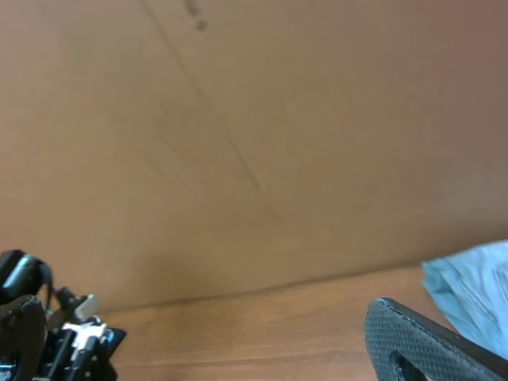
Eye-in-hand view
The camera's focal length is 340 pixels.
**Suppose you drive the end effector forward by 89 cm. Would you still come up short of the plain brown board at (293, 126)?**
no

**In which lateral direction, left or right, does the plain brown board at (293, 126) sit relative to the gripper?**
right

